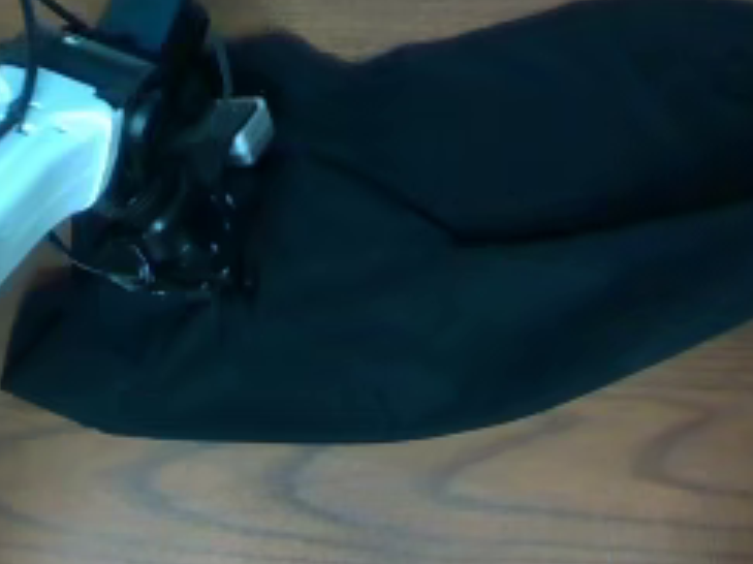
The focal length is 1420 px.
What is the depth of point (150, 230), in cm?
78.3
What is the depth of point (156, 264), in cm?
81.7
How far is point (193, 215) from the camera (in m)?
0.80
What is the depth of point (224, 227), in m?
0.81
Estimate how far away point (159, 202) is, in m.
0.77
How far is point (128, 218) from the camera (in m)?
0.77
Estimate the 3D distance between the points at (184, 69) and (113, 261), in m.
0.13
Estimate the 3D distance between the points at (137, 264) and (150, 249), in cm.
3.1
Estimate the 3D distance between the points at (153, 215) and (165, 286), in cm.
6.9
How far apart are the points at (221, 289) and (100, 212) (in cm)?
10.7
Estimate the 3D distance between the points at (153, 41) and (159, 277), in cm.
15.0
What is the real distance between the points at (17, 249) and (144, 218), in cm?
18.3
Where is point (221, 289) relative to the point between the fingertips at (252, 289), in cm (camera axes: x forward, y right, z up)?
-6.7, -2.0, 0.2
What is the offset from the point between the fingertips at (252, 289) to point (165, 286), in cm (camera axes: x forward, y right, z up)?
-7.1, -5.3, 0.4
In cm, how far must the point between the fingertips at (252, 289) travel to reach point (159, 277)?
9.8
